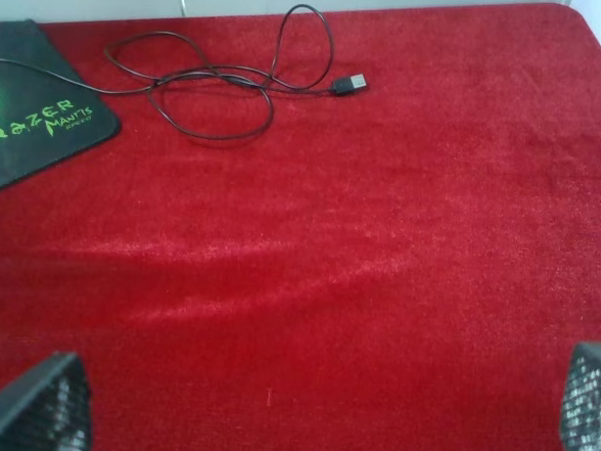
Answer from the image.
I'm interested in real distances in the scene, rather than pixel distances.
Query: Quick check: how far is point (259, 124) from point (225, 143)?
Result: 37 mm
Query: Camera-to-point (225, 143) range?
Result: 528 mm
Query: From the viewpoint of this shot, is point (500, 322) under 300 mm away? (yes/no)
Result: No
